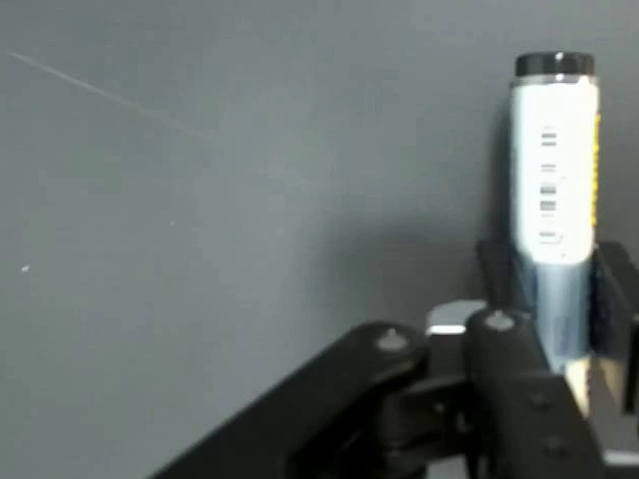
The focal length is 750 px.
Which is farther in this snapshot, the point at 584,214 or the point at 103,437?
the point at 103,437

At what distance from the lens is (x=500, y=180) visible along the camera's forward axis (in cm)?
19.1

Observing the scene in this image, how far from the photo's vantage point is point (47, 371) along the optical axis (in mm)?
223

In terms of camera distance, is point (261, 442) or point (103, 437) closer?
point (261, 442)

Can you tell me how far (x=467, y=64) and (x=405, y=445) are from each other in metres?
0.106

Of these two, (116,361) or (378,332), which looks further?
(116,361)

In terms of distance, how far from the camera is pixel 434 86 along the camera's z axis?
7.53 inches

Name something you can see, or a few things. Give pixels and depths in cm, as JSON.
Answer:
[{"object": "pen", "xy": [554, 163], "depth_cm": 15.3}]

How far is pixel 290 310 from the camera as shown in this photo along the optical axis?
0.207 metres

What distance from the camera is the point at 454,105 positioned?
0.191 meters

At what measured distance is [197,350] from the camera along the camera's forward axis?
21.4 centimetres

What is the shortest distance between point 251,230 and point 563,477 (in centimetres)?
13.6

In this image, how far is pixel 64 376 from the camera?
0.223 meters

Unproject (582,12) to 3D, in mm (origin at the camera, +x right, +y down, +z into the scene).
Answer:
(66, -58, 181)

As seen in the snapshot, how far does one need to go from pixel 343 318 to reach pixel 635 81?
9.9 centimetres

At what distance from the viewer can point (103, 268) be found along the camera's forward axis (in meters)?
0.216

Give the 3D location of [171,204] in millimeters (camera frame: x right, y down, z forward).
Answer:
(-39, -10, 210)

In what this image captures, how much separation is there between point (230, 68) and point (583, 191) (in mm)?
99
